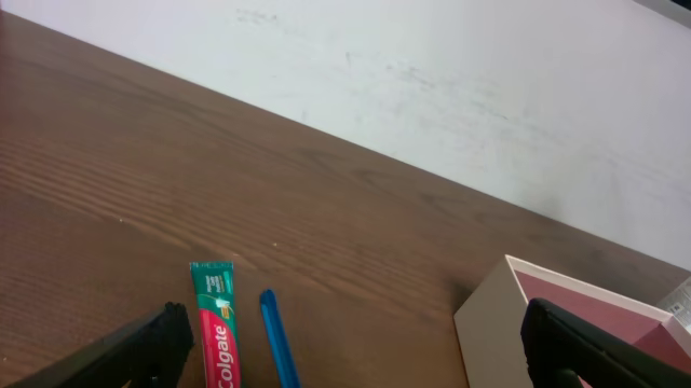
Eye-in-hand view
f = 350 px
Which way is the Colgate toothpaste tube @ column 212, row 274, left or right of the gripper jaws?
Left.
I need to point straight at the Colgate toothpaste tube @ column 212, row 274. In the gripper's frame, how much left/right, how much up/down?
Left: 0.110m / down: 0.110m.
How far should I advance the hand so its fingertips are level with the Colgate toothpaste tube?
0.155m.
